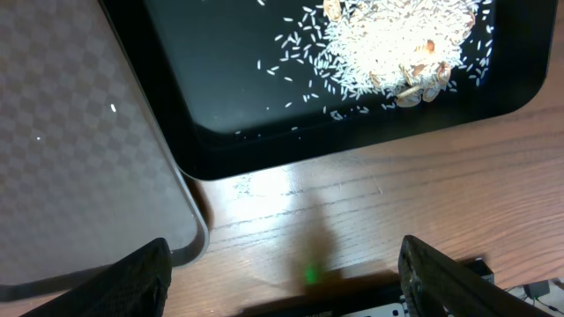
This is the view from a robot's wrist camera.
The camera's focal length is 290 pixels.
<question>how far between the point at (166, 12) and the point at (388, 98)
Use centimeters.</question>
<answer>The distance from the point at (166, 12) to the point at (388, 98) is 18.6 cm.</answer>
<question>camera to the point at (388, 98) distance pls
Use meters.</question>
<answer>The distance from the camera to the point at (388, 98) is 0.240 m.</answer>
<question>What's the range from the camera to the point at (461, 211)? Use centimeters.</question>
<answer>The z-distance from the camera to the point at (461, 211) is 29.8 cm.</answer>
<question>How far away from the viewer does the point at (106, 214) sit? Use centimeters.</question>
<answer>The point at (106, 214) appears at a camera distance of 29.2 cm.</answer>
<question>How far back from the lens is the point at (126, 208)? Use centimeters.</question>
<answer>The point at (126, 208) lies at roughly 28.8 cm from the camera.</answer>
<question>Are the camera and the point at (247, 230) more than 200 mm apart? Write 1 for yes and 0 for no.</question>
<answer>1</answer>
